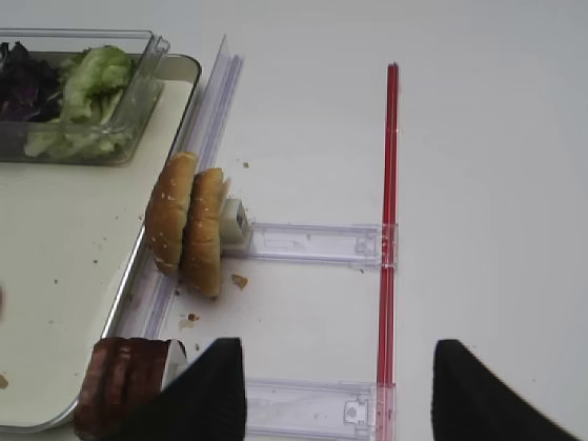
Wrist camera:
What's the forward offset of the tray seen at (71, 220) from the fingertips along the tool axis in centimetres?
Approx. 29.8 centimeters.
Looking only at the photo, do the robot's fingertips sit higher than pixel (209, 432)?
Yes.
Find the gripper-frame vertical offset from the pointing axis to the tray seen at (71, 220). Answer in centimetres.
6.8 centimeters down.
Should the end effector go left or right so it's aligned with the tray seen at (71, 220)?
Left.
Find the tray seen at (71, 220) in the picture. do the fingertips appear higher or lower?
Lower.
